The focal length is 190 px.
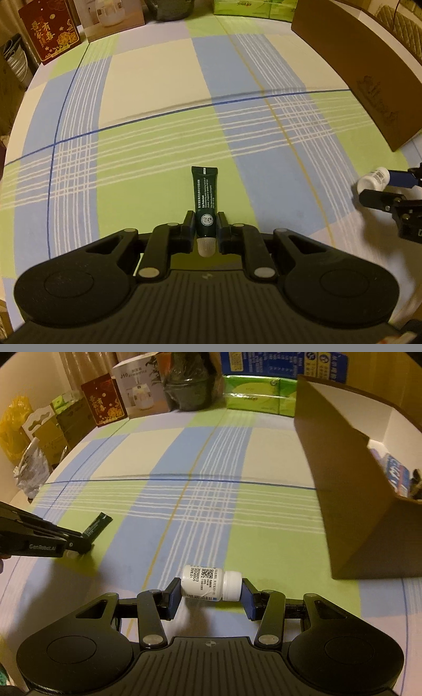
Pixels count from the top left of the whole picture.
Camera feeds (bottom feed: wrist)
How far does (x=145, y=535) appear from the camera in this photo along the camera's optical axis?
0.765 feet

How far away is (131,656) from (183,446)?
0.355 m

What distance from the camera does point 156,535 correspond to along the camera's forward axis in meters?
0.231

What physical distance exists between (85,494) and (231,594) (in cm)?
32.0

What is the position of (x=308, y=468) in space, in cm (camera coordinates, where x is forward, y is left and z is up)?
(26.9, -15.4, 10.4)

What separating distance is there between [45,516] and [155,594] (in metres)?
0.364

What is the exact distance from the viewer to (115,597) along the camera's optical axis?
8.6cm

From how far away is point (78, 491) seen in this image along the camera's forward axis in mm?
315

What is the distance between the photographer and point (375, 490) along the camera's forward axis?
9.8 cm

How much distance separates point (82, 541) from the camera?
8.36 inches

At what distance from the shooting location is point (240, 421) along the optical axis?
14.85 inches

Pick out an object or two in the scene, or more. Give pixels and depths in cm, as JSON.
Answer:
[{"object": "tube", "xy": [97, 525], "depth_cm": 24.3}, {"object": "dark bag", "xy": [188, 386], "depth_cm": 36.8}, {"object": "white humidifier box", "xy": [135, 389], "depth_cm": 39.7}, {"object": "red box", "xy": [104, 406], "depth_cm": 43.7}, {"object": "small white pill bottle", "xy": [208, 582], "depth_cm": 13.4}, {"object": "brown cardboard box", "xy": [350, 489], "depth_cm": 13.7}]

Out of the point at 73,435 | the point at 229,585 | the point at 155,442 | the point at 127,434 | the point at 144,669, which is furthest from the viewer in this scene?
the point at 73,435

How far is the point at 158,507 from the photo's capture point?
0.847 feet

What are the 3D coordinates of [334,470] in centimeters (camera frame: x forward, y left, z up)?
(17.2, -13.2, 6.9)

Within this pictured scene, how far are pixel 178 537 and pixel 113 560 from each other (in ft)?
0.275

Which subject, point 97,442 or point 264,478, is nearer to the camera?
point 264,478

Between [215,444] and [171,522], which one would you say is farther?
[215,444]
